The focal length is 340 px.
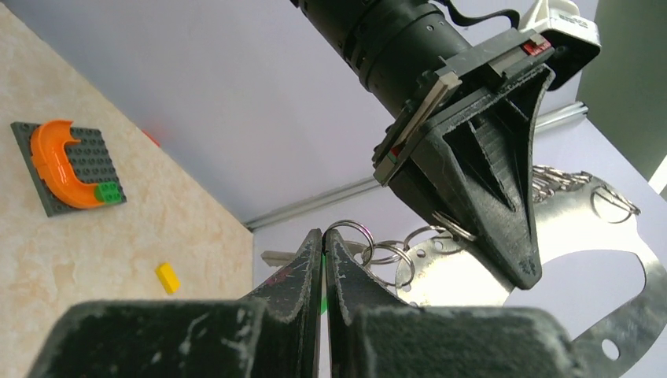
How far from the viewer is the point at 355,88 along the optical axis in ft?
2.391

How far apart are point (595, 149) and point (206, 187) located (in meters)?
0.966

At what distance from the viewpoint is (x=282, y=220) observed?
39.54 inches

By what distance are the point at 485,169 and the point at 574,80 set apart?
2.800 ft

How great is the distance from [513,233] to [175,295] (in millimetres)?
600

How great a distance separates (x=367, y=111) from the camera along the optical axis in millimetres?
779

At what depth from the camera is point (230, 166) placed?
2.777 ft

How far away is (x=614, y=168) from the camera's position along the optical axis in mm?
761

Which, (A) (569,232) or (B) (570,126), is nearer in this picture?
(A) (569,232)

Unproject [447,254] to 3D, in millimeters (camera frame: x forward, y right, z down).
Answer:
(155, 52, 29)

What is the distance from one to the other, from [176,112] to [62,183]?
31.1 cm

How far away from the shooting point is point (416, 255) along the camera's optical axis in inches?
6.03

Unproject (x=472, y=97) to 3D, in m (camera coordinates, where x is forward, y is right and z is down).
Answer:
(0.163, 0.066, -0.045)

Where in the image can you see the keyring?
(465, 282)

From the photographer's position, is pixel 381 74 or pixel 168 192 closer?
pixel 381 74

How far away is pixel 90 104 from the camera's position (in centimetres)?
56.1

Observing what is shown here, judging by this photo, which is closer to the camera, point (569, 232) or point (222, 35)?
point (569, 232)

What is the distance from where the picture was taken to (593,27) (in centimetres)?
20.5
